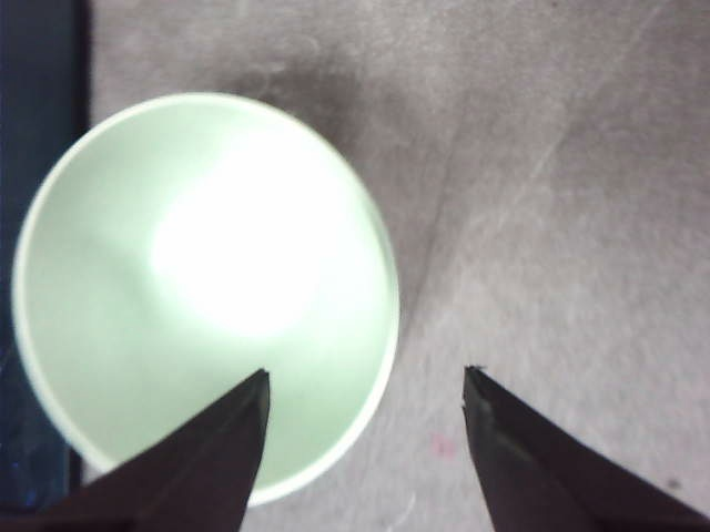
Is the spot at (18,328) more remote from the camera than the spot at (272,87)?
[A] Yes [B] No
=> B
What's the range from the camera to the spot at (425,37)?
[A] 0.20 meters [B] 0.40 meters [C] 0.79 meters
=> A
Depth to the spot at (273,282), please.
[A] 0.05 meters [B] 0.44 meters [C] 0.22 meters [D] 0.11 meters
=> C
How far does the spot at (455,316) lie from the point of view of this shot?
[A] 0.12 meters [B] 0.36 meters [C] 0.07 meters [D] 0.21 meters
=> D
